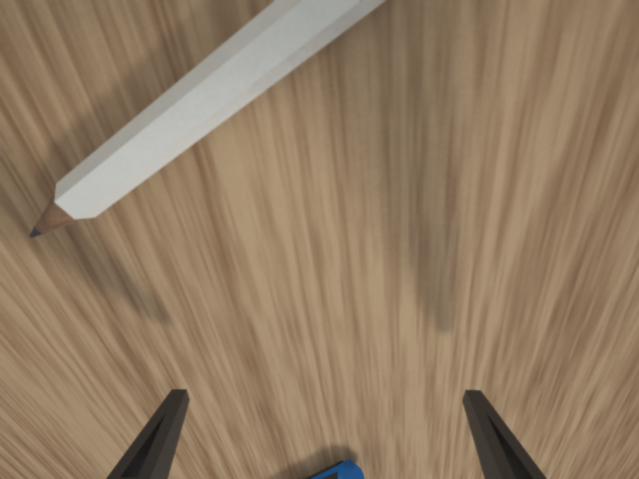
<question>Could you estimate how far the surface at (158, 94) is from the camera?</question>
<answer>I'd estimate 7.3 centimeters.</answer>
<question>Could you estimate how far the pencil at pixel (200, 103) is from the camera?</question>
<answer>I'd estimate 6.5 centimeters.</answer>
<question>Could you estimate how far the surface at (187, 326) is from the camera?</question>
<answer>I'd estimate 10.8 centimeters.</answer>
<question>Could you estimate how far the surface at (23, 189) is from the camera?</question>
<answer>I'd estimate 8.5 centimeters.</answer>
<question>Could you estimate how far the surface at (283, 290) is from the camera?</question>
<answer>I'd estimate 10.0 centimeters.</answer>
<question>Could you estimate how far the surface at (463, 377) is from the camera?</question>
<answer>I'd estimate 11.7 centimeters.</answer>
